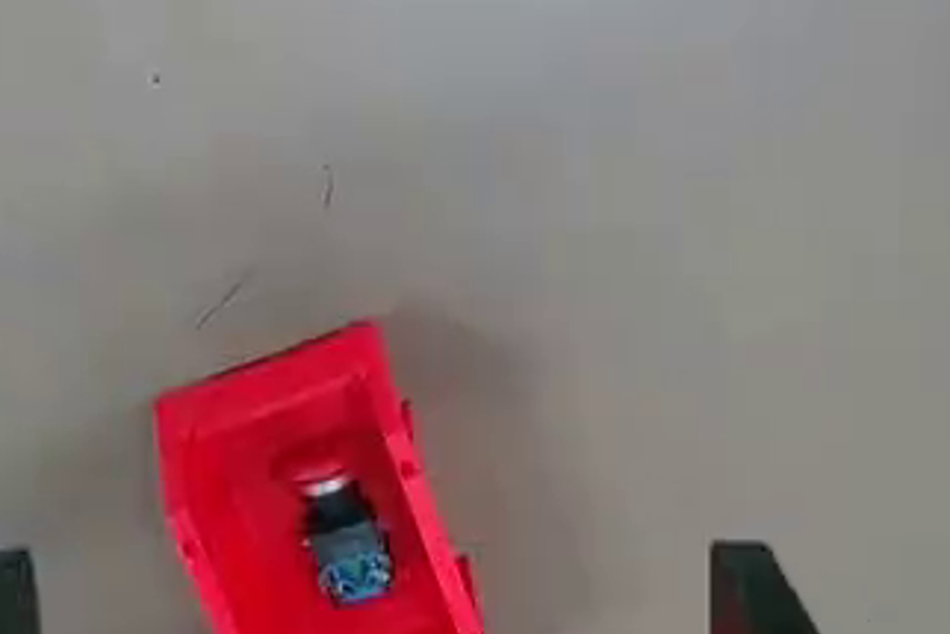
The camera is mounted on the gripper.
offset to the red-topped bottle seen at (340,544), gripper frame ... 45 mm left; 185 mm down; 391 mm forward
